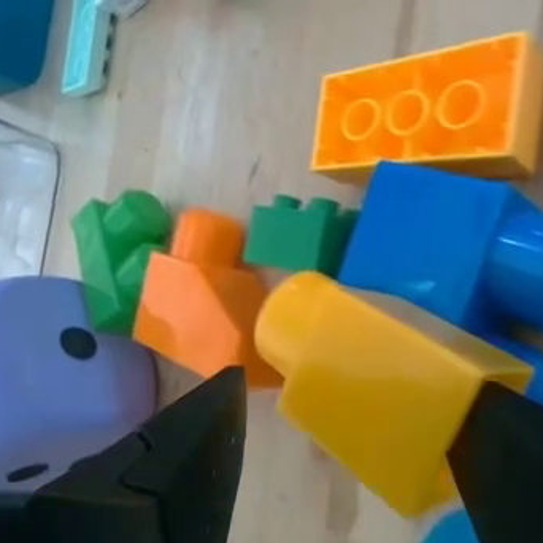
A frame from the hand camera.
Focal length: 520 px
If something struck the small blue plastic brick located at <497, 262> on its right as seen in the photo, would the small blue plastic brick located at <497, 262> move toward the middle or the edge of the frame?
The middle
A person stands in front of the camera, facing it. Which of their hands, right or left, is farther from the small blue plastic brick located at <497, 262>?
Right
